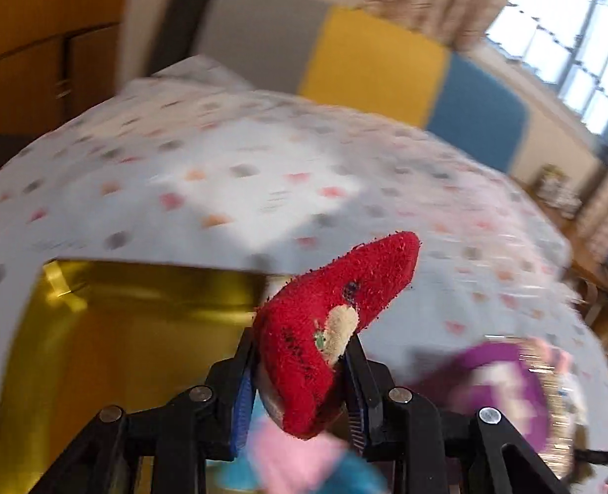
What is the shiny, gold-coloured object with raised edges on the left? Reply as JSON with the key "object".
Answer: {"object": "tray or open box"}
Which one is farther, camera-wise: pixel (95, 163) or pixel (70, 398)?
Answer: Pixel (95, 163).
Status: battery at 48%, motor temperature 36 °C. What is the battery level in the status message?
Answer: 48%
Depth of the spot near (329, 335) from the viewer?
Answer: 9.7cm.
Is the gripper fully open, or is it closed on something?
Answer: Closed on something
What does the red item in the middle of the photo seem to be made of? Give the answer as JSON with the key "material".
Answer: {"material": "fabric"}
Tell me the distance between the camera and the gold box near (112, 355).
Answer: 22.2cm.
